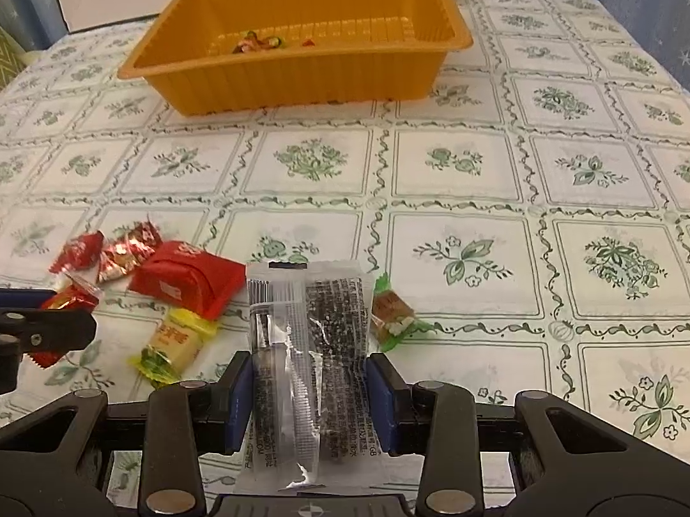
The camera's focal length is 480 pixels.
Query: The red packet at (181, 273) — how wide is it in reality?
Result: 3.3 cm
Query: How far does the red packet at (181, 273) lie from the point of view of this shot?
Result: 24.4 cm
